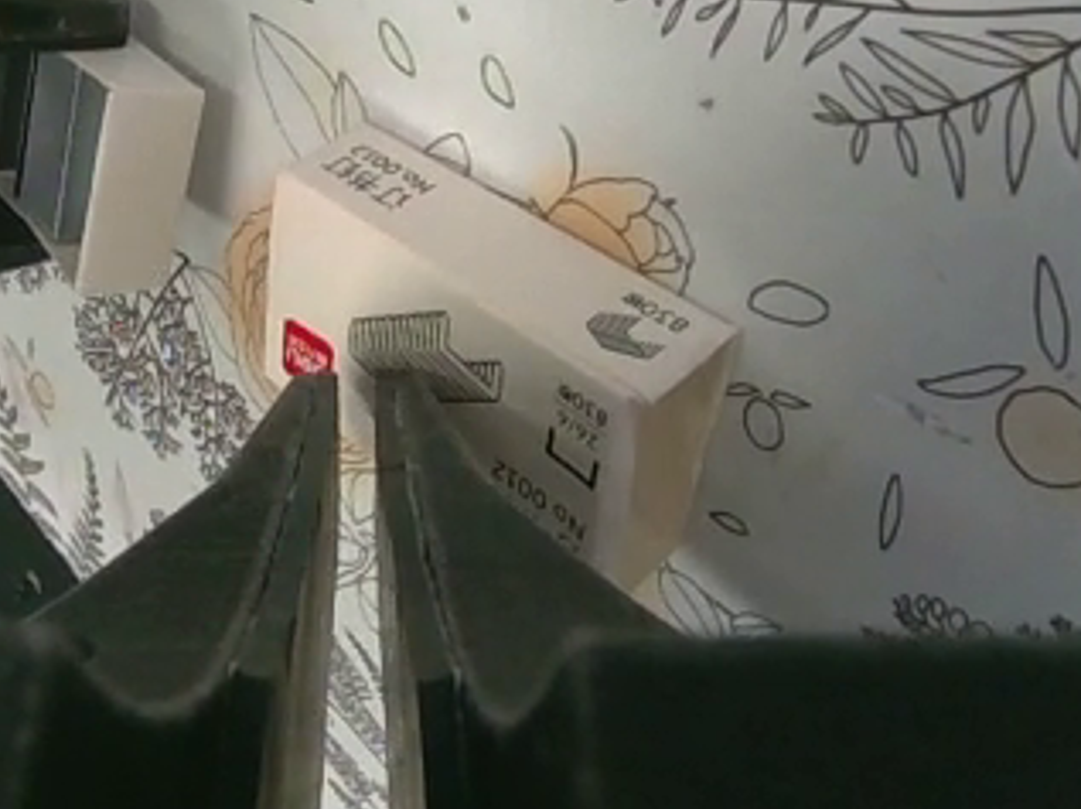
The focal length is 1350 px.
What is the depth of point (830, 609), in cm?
13.5
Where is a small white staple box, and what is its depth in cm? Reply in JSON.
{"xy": [578, 373], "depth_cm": 12.8}
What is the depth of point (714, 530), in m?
0.144
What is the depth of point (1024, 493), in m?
0.116
